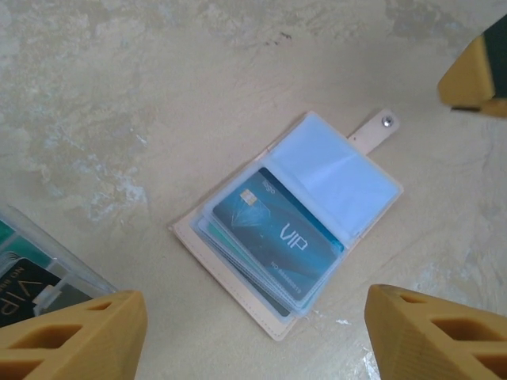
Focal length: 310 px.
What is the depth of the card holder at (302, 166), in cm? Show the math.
Physical size ~ 10.2 cm
Opposite edges: (262, 152), (352, 247)
Size in the image = sqrt((352 - 262)**2 + (247 - 152)**2) = 131 px
Depth = focal length * physical size / size in the image = 310 * 10.2 / 131 = 24.1 cm
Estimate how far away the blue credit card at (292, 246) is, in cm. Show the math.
Physical size ~ 8.9 cm
Opposite edges: (236, 188), (323, 278)
Size in the image = sqrt((323 - 236)**2 + (278 - 188)**2) = 125 px
Depth = focal length * physical size / size in the image = 310 * 8.9 / 125 = 22.1 cm
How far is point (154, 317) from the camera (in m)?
0.20
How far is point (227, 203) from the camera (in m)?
0.22
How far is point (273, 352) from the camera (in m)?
0.20
